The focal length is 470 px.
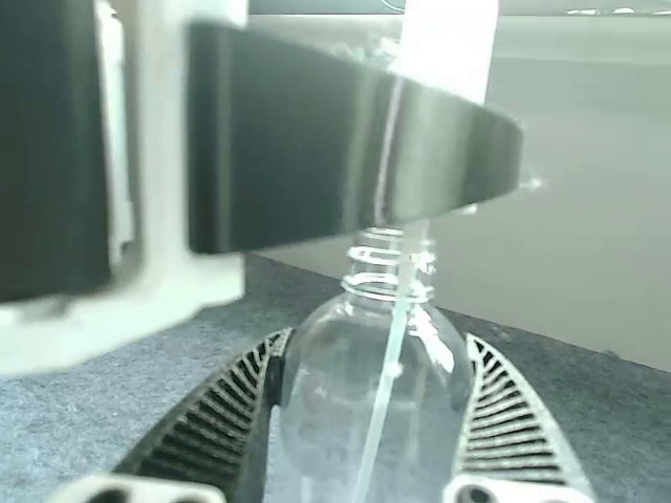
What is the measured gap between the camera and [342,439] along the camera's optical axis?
0.104 meters

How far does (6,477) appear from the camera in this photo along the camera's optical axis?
0.260 m

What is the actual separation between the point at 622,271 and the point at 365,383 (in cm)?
38.2

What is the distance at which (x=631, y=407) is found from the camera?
1.170ft

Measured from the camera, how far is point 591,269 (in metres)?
0.417

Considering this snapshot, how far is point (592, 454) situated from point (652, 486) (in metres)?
0.036

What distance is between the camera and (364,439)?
10.3 centimetres

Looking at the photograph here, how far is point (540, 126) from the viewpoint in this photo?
40.4 centimetres

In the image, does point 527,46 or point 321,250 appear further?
point 321,250

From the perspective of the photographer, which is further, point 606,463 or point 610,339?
point 610,339

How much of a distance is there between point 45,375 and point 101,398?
5.7cm

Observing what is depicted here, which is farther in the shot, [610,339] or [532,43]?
[610,339]

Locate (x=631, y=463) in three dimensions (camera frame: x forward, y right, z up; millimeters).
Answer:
(303, 182, -136)

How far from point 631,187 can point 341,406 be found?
374 mm

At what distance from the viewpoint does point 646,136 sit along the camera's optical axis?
36.9 cm

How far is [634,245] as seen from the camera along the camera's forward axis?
395 mm

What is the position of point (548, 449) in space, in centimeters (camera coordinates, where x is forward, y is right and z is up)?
(8.0, 3.4, -3.3)

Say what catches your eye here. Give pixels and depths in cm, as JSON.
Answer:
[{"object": "thin translucent dip tube", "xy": [390, 347], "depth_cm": 10.0}]
